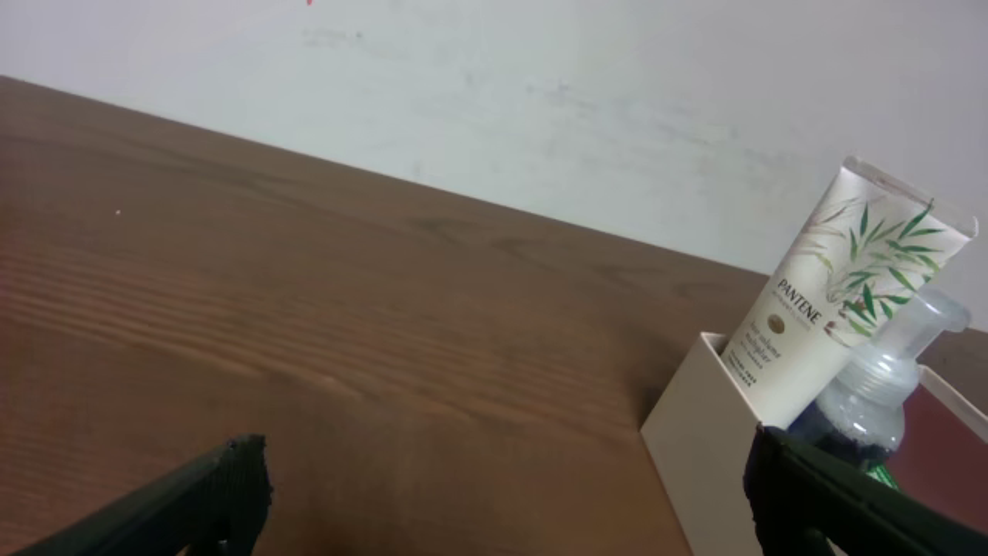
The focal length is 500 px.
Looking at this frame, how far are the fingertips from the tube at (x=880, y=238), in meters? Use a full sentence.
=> The Euclidean distance from the gripper fingertips to the tube at (x=880, y=238) is 0.219 meters.
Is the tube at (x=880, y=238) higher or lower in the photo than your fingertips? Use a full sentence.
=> The tube at (x=880, y=238) is higher in the photo.
